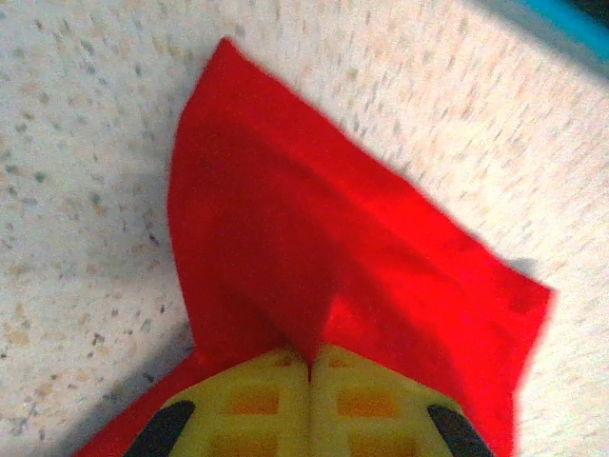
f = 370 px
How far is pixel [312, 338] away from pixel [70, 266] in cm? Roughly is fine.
7 cm
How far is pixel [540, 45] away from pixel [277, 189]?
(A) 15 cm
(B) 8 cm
A
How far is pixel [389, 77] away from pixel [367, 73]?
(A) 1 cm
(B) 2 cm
A
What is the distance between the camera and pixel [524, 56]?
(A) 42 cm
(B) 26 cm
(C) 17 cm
C
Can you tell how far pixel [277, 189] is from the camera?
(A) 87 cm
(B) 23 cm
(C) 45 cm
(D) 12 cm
D
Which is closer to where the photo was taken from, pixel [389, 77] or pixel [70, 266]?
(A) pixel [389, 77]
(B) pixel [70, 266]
B
